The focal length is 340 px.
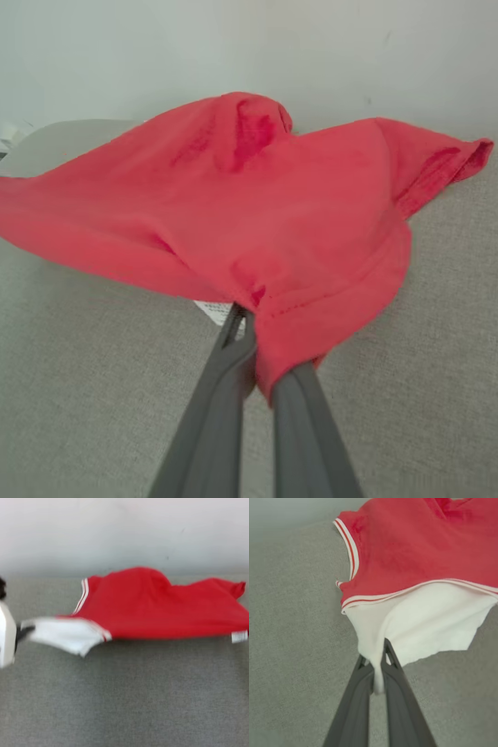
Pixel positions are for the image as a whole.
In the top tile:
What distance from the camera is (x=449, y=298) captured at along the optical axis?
0.214 m

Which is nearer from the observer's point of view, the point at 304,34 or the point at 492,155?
the point at 492,155

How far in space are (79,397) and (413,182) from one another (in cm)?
30.5

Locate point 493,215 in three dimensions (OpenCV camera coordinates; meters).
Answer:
(0.178, -0.025, 0.237)

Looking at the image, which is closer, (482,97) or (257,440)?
(257,440)

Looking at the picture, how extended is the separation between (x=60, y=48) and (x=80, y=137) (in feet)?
1.150

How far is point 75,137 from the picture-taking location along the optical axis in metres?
0.494

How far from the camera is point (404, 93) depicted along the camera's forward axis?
46.9cm

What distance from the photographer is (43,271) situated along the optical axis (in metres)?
0.346

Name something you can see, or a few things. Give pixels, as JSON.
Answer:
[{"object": "red hem", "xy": [300, 318]}]

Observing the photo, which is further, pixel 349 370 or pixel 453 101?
pixel 453 101

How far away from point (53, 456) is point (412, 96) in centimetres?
56.8

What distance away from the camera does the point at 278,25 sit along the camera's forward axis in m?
0.459

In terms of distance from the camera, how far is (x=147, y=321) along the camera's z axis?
275 mm

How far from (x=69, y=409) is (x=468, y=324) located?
0.290m

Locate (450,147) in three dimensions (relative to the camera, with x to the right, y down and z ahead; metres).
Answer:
(0.155, -0.078, 0.252)

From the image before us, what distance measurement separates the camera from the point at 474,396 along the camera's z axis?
0.185 metres

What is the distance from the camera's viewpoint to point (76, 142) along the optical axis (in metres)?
0.480
